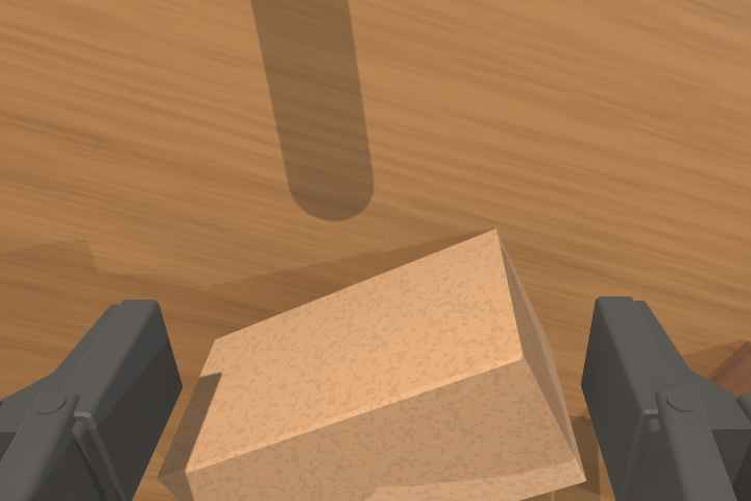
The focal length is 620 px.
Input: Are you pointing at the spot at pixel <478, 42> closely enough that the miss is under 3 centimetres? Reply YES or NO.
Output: NO
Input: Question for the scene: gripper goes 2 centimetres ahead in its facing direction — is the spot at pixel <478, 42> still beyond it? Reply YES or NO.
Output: YES
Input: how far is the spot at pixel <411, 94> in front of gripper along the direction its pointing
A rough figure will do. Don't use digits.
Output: four centimetres
